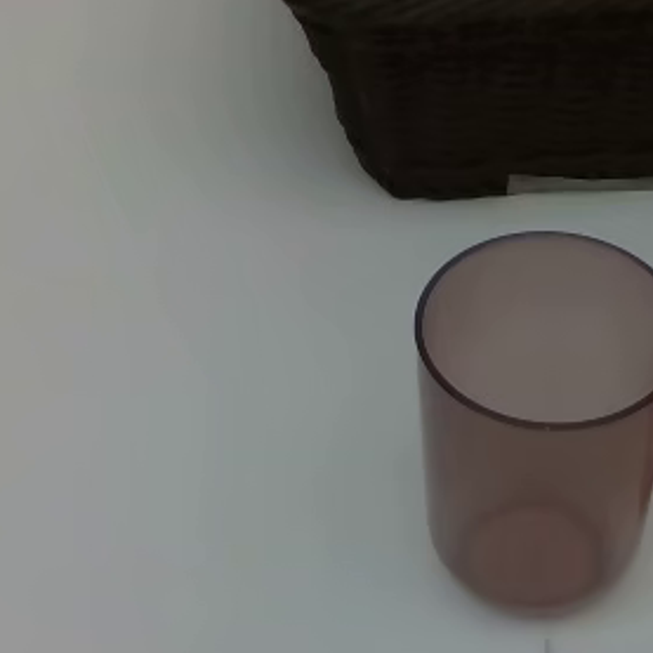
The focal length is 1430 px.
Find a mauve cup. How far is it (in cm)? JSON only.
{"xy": [550, 335], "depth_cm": 37.6}
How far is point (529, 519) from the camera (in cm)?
37.6
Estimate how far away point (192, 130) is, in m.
0.542
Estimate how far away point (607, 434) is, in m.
0.344
